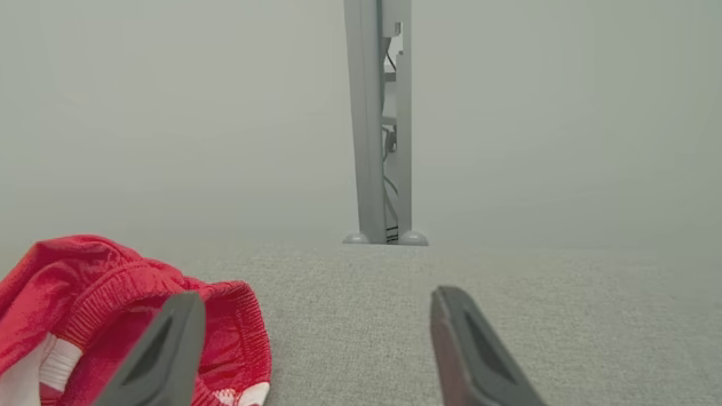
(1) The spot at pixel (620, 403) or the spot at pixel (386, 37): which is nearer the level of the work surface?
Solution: spot at pixel (620, 403)
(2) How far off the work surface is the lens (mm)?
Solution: 188
